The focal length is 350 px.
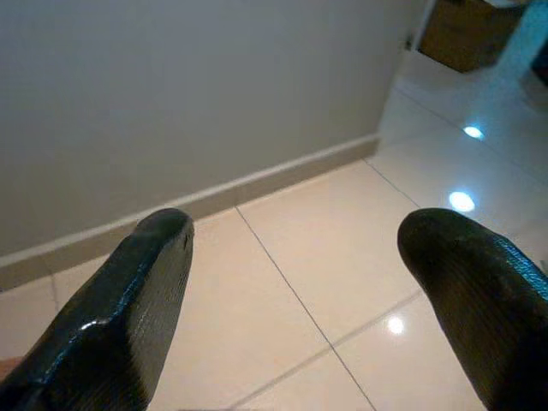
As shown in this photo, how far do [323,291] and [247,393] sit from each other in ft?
0.985

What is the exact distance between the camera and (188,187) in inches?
38.55

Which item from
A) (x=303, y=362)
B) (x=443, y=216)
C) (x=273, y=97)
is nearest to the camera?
(x=443, y=216)

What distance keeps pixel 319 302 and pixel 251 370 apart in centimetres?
23.1

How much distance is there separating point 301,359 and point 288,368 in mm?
38

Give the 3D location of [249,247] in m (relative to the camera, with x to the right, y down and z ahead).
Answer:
(-0.066, 0.122, 0.972)

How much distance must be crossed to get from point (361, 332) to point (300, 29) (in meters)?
0.742

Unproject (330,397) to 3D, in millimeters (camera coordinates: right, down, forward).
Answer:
(124, 420, 753)

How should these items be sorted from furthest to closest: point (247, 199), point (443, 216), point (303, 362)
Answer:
1. point (247, 199)
2. point (303, 362)
3. point (443, 216)

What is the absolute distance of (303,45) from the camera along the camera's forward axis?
850 mm

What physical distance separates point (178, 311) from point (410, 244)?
6.6 cm

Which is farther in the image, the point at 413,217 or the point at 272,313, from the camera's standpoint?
the point at 272,313

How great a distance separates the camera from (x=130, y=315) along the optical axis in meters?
0.060

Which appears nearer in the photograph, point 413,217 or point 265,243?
point 413,217

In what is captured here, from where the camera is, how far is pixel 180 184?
0.954m

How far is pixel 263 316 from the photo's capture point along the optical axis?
33.44 inches

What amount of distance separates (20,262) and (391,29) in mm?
1142

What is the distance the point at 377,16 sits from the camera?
0.902 meters

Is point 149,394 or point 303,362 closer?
point 149,394

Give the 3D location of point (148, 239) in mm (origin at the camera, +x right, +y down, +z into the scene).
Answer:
(-28, 8, 77)

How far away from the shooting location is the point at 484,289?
0.068 meters

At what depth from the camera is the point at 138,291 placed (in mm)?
63

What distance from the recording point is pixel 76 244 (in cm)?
88.5
